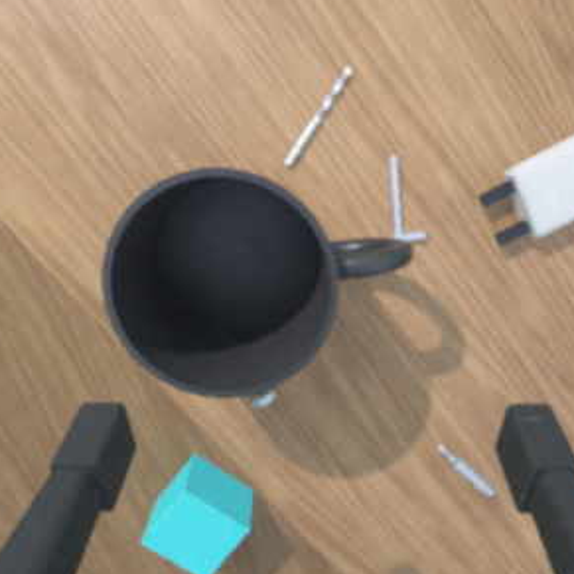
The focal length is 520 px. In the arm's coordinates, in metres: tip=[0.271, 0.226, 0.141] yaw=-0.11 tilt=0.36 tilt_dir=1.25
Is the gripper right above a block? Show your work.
Block: at (200, 517)
Going straight down, the gripper lands at: (294, 296)
Error right in the image ≈ -0.050 m
Error up in the image ≈ -0.108 m
Image right, in the arm's axes = (cos(yaw), sin(yaw)) = (cos(-0.11), sin(-0.11)) = (0.994, -0.110)
Image up, in the arm's axes = (-sin(yaw), cos(yaw)) = (0.110, 0.994)
Move = error right × image right + error up × image up = -0.050 × (0.994, -0.110) + (-0.108) × (0.110, 0.994) = (-0.062, -0.102) m
New position = tip + move = (0.271, 0.226) + (-0.062, -0.102) = (0.209, 0.124) m
Distance to move = √((-0.062)² + (-0.102)²) = 0.119 m
Lined up (within 0.02 m)? 0.119 ≥ 0.02, so no
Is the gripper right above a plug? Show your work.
Plug: at (555, 186)
Going straight down, the gripper lands at: (294, 296)
Error right in the image ≈ 0.127 m
Error up in the image ≈ 0.055 m
Image right, in the arm's axes = (cos(yaw), sin(yaw)) = (cos(-0.11), sin(-0.11)) = (0.994, -0.110)
Image up, in the arm's axes = (-sin(yaw), cos(yaw)) = (0.110, 0.994)
Move = error right × image right + error up × image up = 0.127 × (0.994, -0.110) + 0.055 × (0.110, 0.994) = (0.132, 0.041) m
New position = tip + move = (0.271, 0.226) + (0.132, 0.041) = (0.403, 0.267) m
Distance to move = √(0.132² + 0.041²) = 0.138 m
Lined up (within 0.02 m)? 0.138 ≥ 0.02, so no
